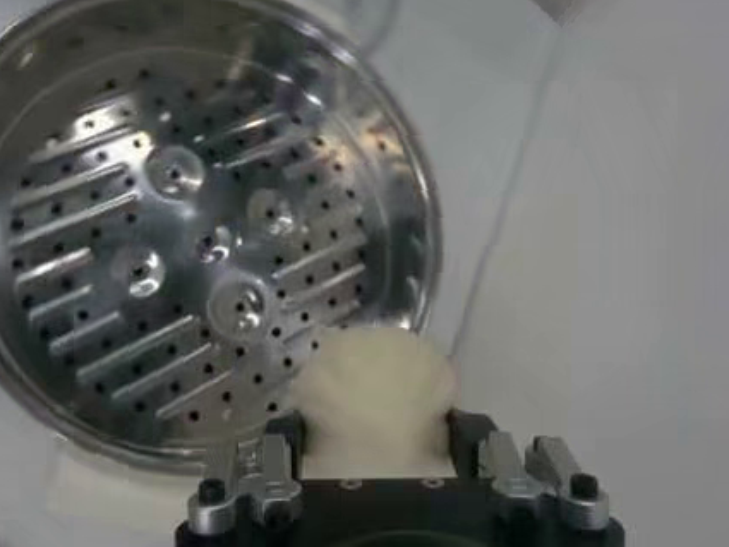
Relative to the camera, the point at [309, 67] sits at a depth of 42 cm.
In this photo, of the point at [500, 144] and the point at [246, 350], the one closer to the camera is the point at [246, 350].
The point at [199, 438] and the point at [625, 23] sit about 81 cm from each other.
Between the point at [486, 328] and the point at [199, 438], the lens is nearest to the point at [199, 438].
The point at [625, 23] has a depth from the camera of 83 cm.
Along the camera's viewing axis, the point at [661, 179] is 82 cm out.
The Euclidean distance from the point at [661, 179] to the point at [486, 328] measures 39 cm.
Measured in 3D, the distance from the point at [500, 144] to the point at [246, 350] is 46 cm.
